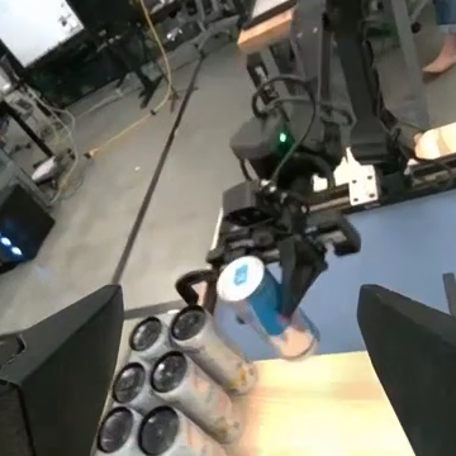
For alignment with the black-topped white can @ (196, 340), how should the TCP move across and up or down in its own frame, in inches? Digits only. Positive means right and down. (-0.7, 9.8)
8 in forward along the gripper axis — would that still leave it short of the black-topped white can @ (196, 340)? yes
